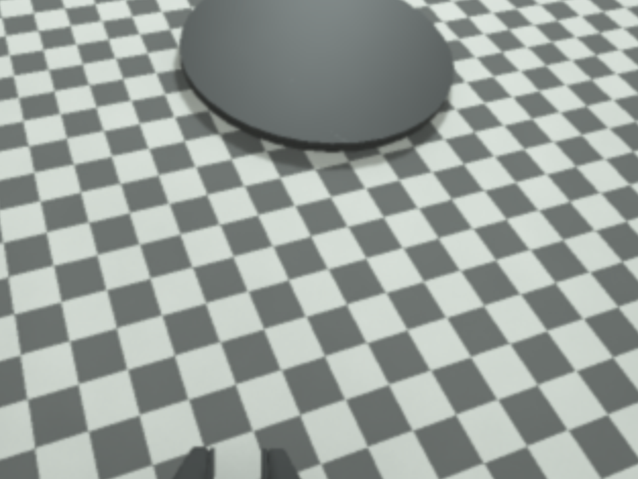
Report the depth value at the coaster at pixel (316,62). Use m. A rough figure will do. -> 0.20 metres.
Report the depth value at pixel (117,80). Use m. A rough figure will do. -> 0.19 metres.
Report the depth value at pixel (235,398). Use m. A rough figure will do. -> 0.13 metres.
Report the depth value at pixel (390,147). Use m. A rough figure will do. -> 0.19 metres.
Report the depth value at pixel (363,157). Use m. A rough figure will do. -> 0.19 metres.
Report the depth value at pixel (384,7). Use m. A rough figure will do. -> 0.23 metres.
